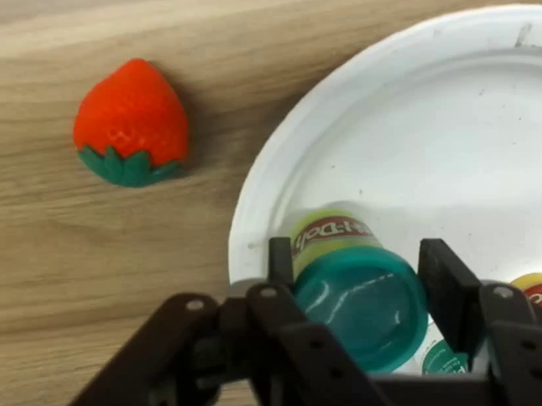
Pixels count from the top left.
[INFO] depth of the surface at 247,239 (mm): 210
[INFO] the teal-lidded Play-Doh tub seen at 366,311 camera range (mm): 161
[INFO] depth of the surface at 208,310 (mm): 115
